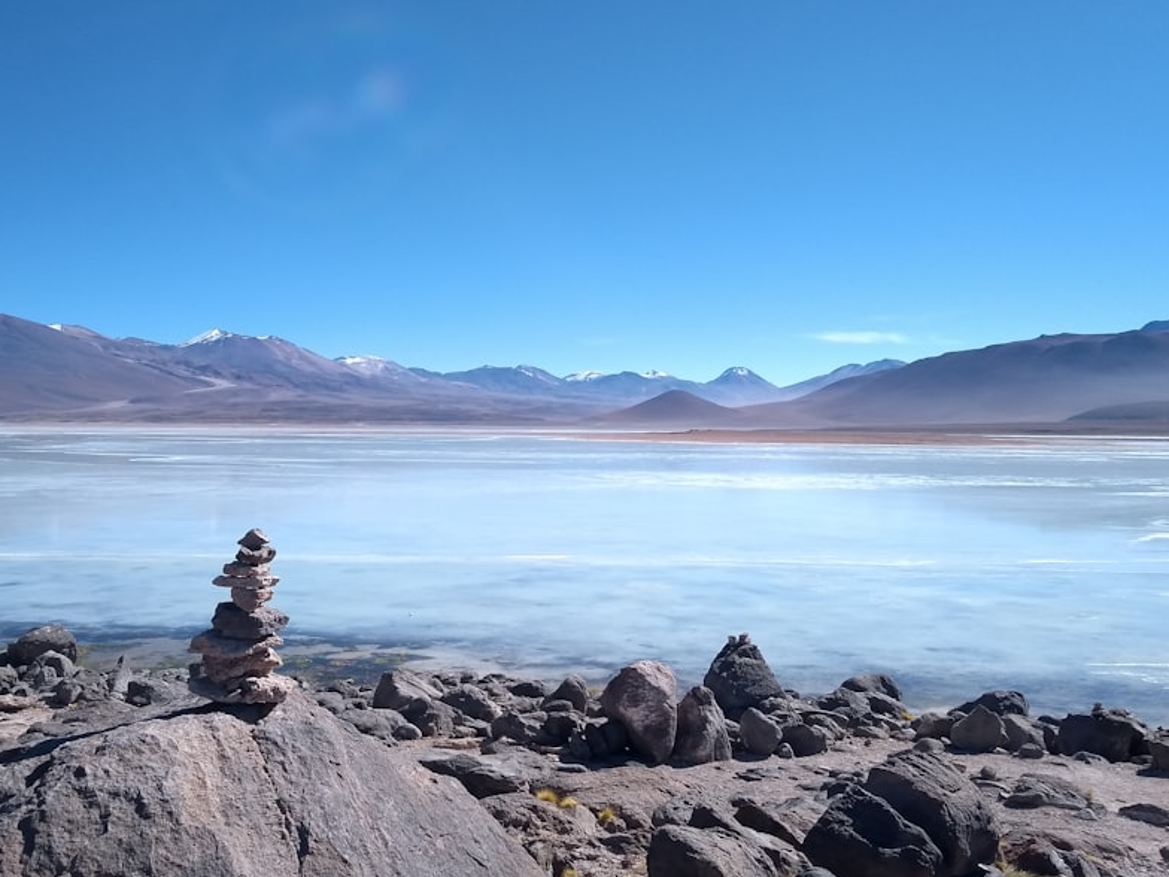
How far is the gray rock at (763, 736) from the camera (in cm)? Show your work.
Endpoints: (758, 709), (758, 758)
Actual size ≈ 31.8 cm
Size in the image = 758 - 709 = 49 px
Focal length ≈ 1140 px
Distance = focal length × actual size / size in the image = 1140 × 31.8 / 49 = 739.8 cm
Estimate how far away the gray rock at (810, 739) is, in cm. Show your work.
Endpoints: (781, 741), (832, 741)
Actual size ≈ 33.1 cm
Size in the image = 832 - 781 = 51 px
Distance = focal length × actual size / size in the image = 1140 × 33.1 / 51 = 739.9 cm
